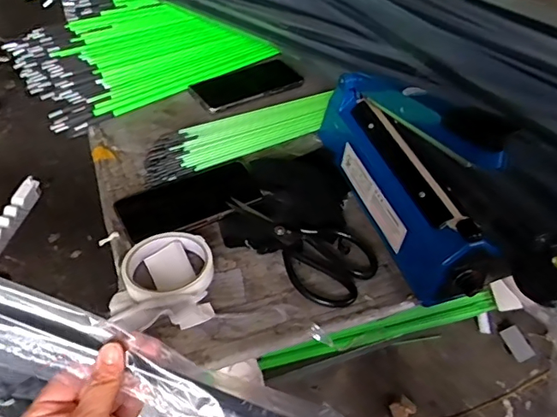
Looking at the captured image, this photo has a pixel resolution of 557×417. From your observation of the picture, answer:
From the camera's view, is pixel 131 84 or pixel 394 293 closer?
pixel 394 293

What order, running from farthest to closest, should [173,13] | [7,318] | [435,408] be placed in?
1. [435,408]
2. [173,13]
3. [7,318]

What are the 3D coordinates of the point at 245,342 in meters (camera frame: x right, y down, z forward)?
(-0.031, 0.125, 0.457)

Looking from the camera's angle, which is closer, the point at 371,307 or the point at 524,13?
the point at 371,307

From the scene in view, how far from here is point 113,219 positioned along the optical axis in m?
0.56

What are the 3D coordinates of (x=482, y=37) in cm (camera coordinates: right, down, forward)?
(24.7, -20.7, 60.1)

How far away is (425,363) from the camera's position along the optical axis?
1214 mm

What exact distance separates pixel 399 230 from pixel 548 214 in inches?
5.80

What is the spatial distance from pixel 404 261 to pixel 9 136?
1.70m

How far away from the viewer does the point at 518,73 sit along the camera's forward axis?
554 millimetres

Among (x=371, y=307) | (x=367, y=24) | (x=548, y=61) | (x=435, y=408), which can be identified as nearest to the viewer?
(x=371, y=307)

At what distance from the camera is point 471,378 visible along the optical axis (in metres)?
1.18

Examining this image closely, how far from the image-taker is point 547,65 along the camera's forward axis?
54.8 centimetres

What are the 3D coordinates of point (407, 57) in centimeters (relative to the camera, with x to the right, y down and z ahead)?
(16.3, -19.0, 62.9)

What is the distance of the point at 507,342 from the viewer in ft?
3.87

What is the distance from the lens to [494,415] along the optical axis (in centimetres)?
111.1

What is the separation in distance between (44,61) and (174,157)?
302 mm

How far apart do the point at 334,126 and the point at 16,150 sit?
150.8cm

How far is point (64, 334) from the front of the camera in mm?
330

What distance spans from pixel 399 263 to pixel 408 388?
78.2 centimetres

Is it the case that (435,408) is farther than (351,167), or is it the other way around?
(435,408)

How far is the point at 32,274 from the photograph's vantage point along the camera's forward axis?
141.5 centimetres

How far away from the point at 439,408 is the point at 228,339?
2.821 feet
